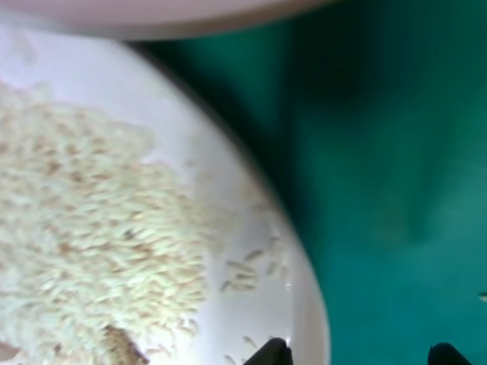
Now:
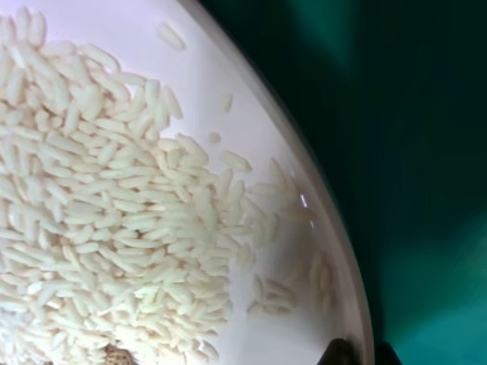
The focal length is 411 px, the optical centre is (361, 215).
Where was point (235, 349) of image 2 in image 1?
[211, 318]
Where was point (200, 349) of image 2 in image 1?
[185, 325]
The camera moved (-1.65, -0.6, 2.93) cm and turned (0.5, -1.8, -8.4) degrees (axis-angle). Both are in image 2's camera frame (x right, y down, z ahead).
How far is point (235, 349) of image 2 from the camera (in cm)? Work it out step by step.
Match in image 1: (211, 318)
Lens distortion: small
With the camera's turn undone = (211, 318) rotated by (-0.5, 1.8, 8.4) degrees = (212, 299)
Disparity in y = 299 - 349 = -50 px
Pixels from centre = 299 - 215 = 84 px
Depth = (focal length * move down - pixels from centre * move ahead) / disparity = (411 * (-0.6) - 84 * 2.93) / (-50) = (-246.6 - 246.12) / (-50) = -492.72 / (-50) = 9.9 cm
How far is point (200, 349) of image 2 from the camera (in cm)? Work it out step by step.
Match in image 1: (185, 325)
Lens distortion: small
With the camera's turn undone = (185, 325) rotated by (-0.5, 1.8, 8.4) degrees = (186, 302)
Disparity in y = 302 - 349 = -47 px
Pixels from centre = 302 - 215 = 87 px
Depth = (focal length * move down - pixels from centre * move ahead) / disparity = (411 * (-0.6) - 87 * 2.93) / (-47) = (-246.6 - 254.91) / (-47) = -501.51 / (-47) = 10.7 cm
